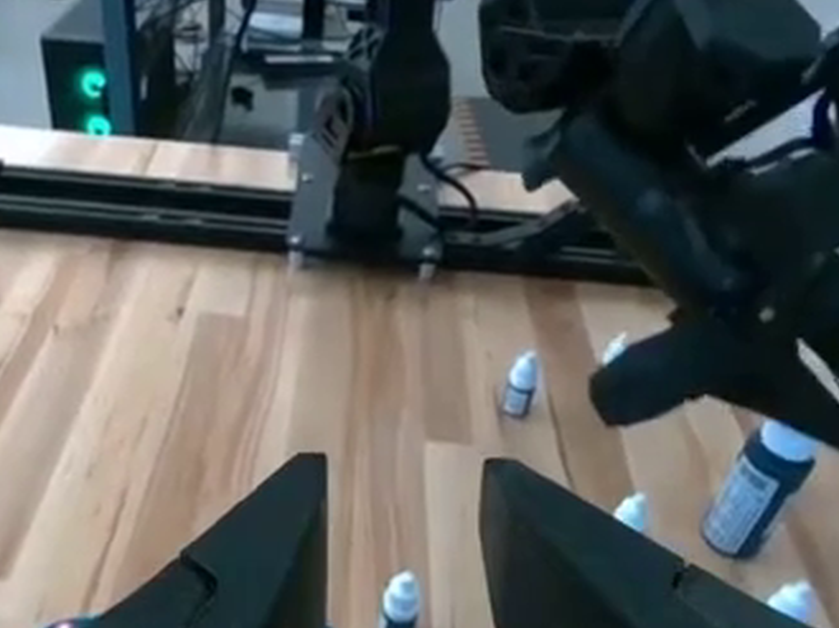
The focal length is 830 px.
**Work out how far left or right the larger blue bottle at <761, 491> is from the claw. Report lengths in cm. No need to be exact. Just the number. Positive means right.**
+22

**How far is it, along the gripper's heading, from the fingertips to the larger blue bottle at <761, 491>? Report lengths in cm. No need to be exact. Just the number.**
30

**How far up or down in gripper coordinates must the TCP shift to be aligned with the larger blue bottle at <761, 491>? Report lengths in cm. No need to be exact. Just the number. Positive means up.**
-17

